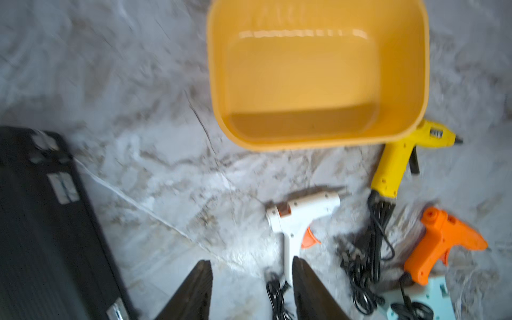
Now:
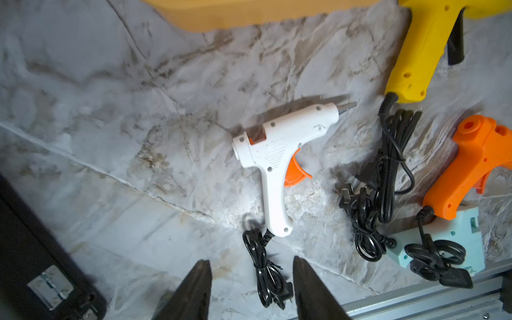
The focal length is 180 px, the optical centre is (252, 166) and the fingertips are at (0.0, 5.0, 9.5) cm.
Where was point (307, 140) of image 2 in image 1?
[318, 217]
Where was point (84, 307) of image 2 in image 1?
out of view
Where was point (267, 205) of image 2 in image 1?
[287, 262]
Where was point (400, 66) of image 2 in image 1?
[379, 174]
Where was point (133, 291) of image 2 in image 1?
out of view
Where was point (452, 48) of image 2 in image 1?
[412, 165]
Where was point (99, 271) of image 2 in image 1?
[146, 306]
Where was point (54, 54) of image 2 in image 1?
[159, 147]
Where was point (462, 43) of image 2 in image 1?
[417, 163]
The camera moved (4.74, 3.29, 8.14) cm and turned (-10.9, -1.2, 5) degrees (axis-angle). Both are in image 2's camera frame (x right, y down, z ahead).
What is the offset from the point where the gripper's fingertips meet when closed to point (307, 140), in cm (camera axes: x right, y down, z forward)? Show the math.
In image 1: (318, 217)
Lens distortion: small, but non-square pixels can throw off triangulation
Depth ~ 17.5 cm
Right of the camera ~ 5.3 cm
Down from the camera ~ -2.3 cm
Offset = (right, down, depth) - fingertips = (5.3, -2.3, 17.5) - (0.0, 5.0, 9.5) = (5.3, -7.3, 8.0) cm
Between the fingers? no
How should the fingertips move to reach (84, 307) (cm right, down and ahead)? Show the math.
In image 1: out of view, so can't triangulate
Depth ~ 19.1 cm
Right of the camera ~ -17.9 cm
Down from the camera ~ 14.1 cm
Offset = (right, down, depth) - fingertips = (-17.9, 14.1, 19.1) - (0.0, 5.0, 9.5) = (-17.9, 9.1, 9.6) cm
Between the fingers? no
